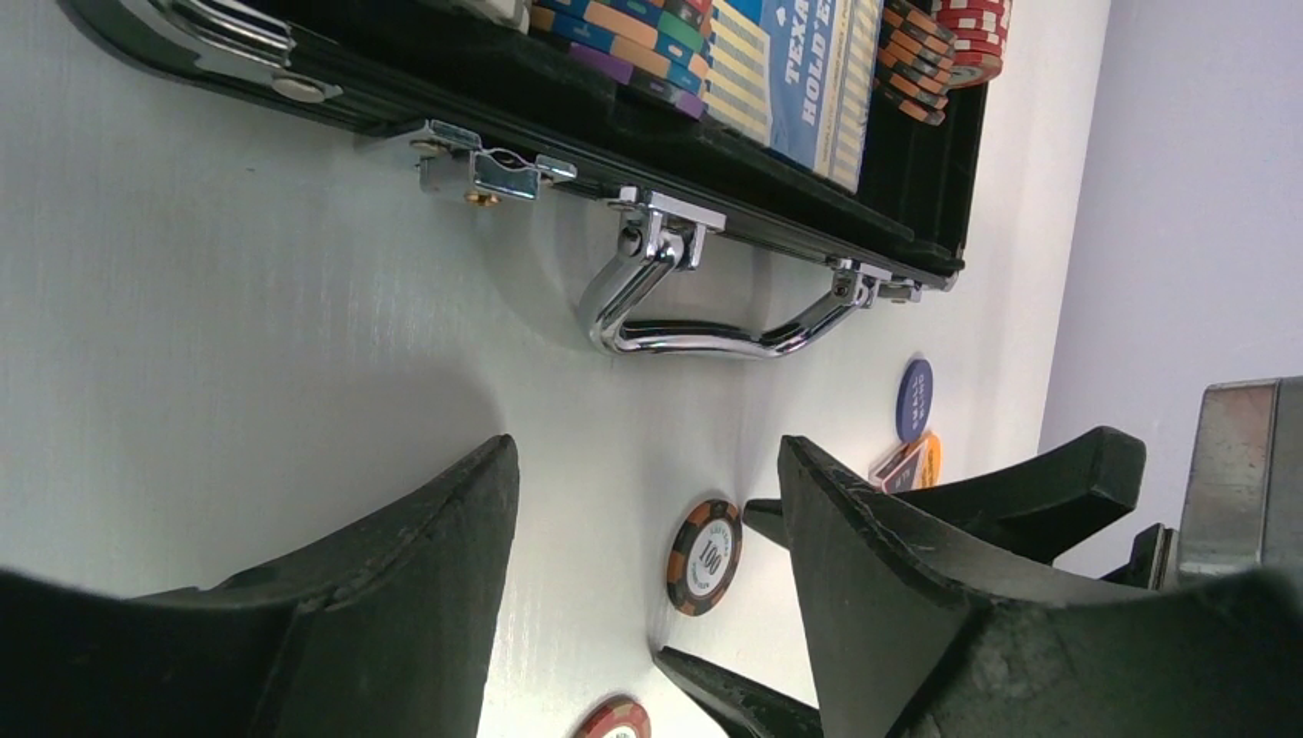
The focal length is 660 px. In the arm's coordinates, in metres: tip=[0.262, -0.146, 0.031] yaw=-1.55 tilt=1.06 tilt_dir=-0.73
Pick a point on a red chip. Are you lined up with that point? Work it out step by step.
Red chip: pixel (616, 708)
Where the gripper would land, going straight down: (562, 429)
Gap right in the picture ≈ 0.018 m
Gap up in the picture ≈ -0.090 m
Picture right, in the arm's axes = (cos(yaw), sin(yaw)) = (cos(-1.55), sin(-1.55)) = (0.021, -1.000)
Picture up, in the arm's axes = (-sin(yaw), cos(yaw)) = (1.000, 0.021)
Move = gap right * picture right + gap up * picture up = 0.018 * (0.021, -1.000) + (-0.090) * (1.000, 0.021) = (-0.090, -0.020) m
Target = tip + move = (0.262, -0.146) + (-0.090, -0.020) = (0.172, -0.166) m
Distance to move = sqrt((-0.090)^2 + (-0.020)^2) = 0.092 m
Lined up (within 0.02 m)? 0.092 >= 0.02, so no
